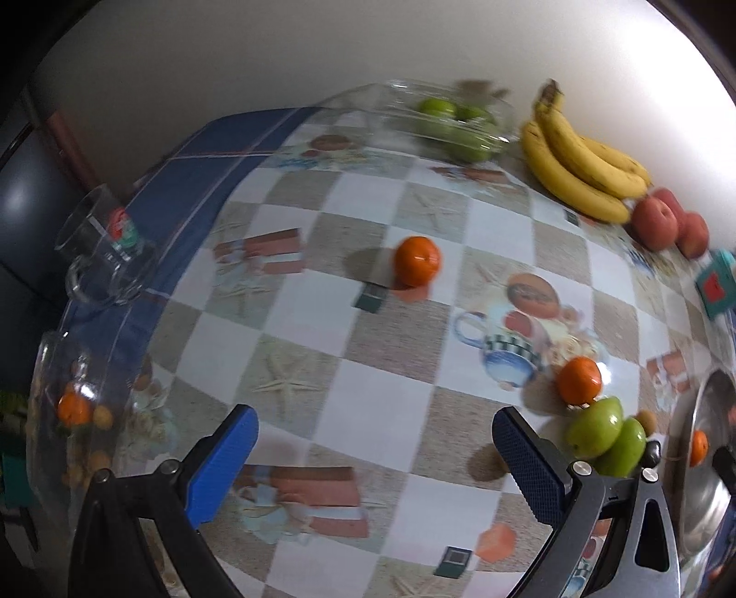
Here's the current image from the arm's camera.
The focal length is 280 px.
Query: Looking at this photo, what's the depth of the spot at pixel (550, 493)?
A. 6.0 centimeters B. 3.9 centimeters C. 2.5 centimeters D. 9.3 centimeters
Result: A. 6.0 centimeters
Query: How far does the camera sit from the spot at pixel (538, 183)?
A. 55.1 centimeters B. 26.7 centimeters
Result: B. 26.7 centimeters
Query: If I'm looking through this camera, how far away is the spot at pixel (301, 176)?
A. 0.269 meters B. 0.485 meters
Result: A. 0.269 meters
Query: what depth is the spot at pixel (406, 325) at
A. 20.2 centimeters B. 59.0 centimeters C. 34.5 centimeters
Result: A. 20.2 centimeters
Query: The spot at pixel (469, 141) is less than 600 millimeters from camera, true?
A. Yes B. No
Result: A. Yes
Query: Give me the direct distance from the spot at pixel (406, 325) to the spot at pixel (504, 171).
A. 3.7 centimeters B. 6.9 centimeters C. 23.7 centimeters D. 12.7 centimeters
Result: C. 23.7 centimeters
